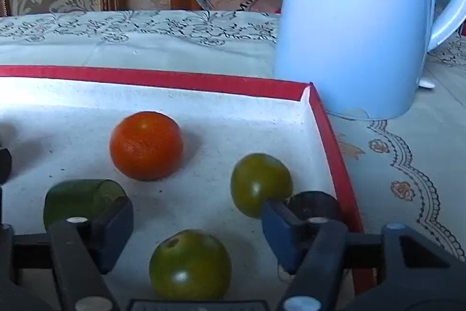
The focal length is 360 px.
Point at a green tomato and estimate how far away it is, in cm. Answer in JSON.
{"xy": [260, 176], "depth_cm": 17.5}
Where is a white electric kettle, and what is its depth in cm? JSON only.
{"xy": [357, 31], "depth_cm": 26.3}
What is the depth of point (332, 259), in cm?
7.2
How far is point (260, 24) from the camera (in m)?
0.501
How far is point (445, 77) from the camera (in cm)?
36.6
